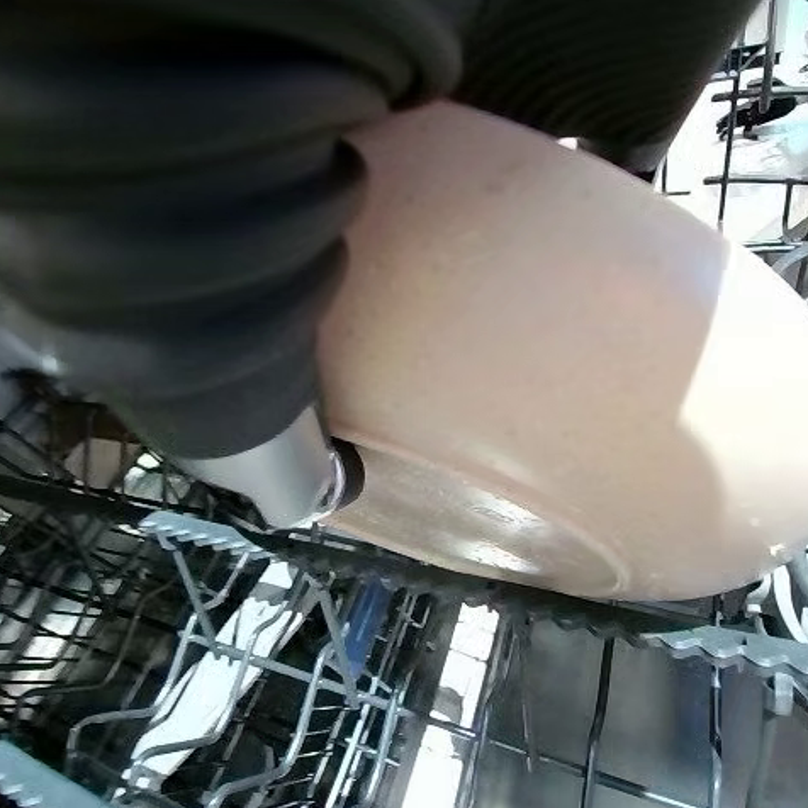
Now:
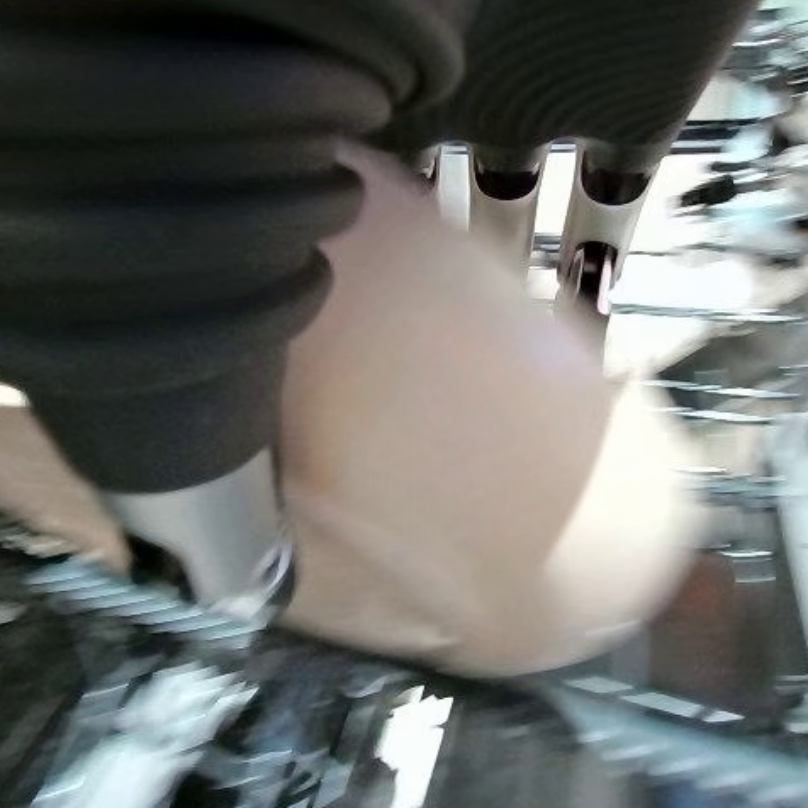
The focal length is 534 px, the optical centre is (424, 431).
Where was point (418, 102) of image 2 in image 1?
on the gripper
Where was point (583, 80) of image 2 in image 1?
on the gripper
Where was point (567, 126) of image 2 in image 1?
on the gripper
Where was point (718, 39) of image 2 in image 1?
on the gripper
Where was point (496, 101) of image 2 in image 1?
on the gripper
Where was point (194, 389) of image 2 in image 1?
on the gripper
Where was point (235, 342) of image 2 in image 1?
on the gripper
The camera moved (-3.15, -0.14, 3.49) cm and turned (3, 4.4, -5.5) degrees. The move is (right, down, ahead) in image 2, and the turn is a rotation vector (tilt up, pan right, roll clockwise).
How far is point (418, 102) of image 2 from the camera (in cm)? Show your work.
Same point in image 1: it moves with the camera, so can't triangulate
Estimated depth ≈ 6.0 cm
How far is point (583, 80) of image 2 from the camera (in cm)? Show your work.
Same point in image 1: it moves with the camera, so can't triangulate
Estimated depth ≈ 7.3 cm
